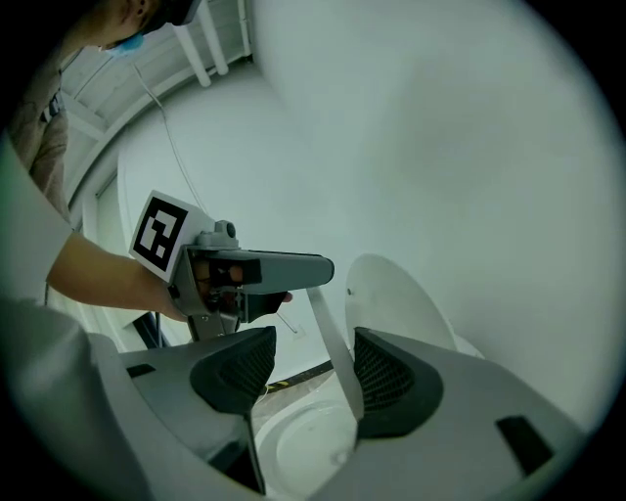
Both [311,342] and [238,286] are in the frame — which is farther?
[311,342]

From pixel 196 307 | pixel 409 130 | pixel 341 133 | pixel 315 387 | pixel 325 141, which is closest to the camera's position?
pixel 196 307

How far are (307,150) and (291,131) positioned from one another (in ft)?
0.66

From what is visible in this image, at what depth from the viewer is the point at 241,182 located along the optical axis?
844mm

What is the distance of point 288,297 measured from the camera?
0.19 m

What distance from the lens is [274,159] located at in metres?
0.88

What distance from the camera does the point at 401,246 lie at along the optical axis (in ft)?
1.70

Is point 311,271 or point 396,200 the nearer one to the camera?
point 311,271

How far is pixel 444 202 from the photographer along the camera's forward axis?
0.928 feet

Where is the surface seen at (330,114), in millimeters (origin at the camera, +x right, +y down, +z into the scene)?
(73, -597, 513)

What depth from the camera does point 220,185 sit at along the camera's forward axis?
0.82m

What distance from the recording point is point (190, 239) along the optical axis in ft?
0.35

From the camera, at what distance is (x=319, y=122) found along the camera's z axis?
620 millimetres

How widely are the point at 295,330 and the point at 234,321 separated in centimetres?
89.4

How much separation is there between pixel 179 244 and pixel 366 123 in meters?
0.57

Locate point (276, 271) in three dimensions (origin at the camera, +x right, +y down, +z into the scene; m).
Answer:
(-0.029, 0.017, 0.112)

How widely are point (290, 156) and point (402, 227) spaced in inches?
33.12
